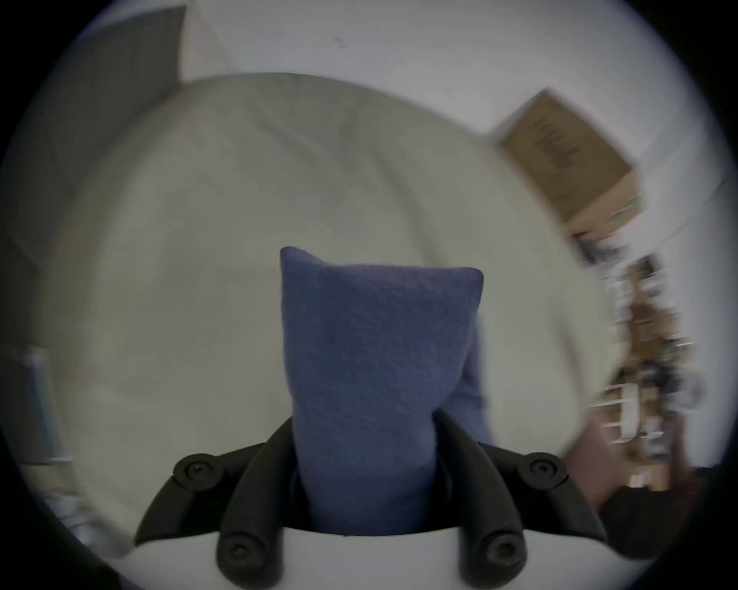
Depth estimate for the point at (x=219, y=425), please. Around 5.3 inches.
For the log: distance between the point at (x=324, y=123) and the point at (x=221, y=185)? Around 11.1 inches.
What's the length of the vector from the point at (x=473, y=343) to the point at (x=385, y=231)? Around 7.1 inches.
